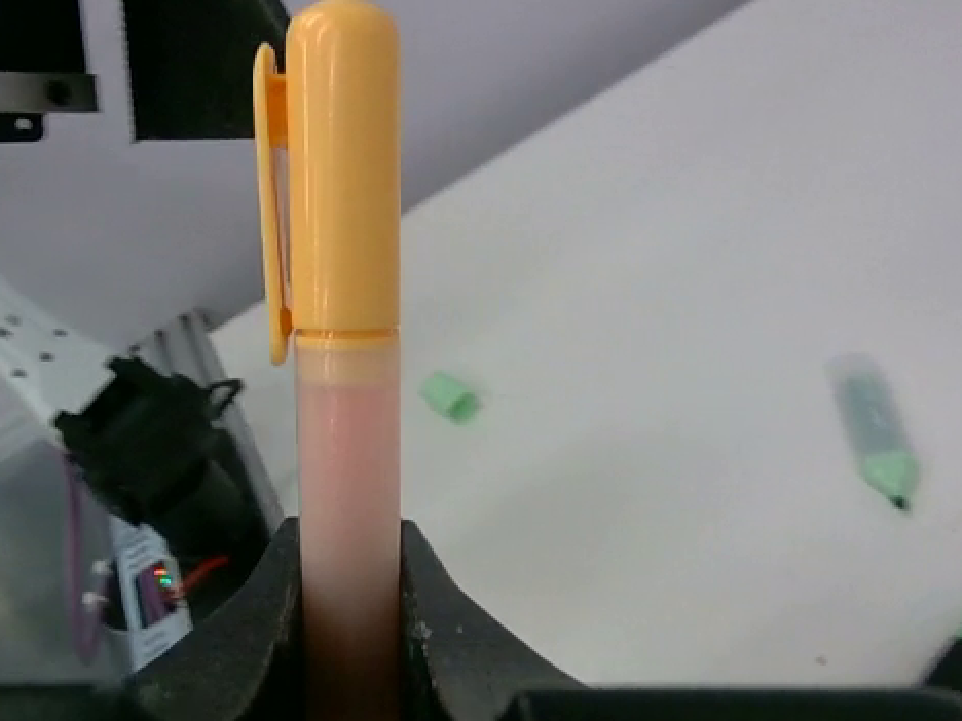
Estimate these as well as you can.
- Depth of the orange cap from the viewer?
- About 9cm.
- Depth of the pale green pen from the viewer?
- About 43cm.
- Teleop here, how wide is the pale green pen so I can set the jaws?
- About 3cm.
